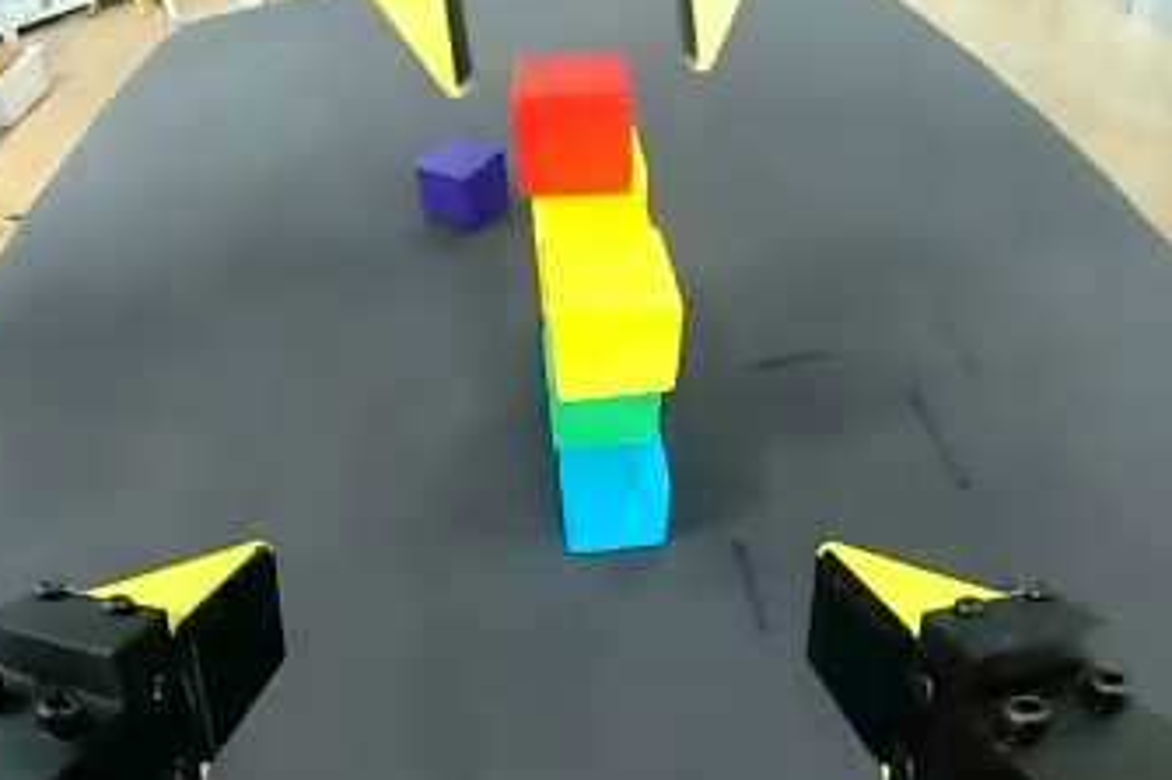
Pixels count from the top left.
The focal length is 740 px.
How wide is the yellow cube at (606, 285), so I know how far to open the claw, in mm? It's about 30mm across.
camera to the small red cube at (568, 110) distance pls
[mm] It's roughly 184mm from the lens.
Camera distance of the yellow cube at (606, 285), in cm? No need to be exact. Approximately 17cm.
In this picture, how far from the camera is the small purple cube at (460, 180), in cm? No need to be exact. Estimated at 32cm.
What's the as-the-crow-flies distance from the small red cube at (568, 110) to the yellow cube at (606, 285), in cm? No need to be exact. Somewhere around 5cm.
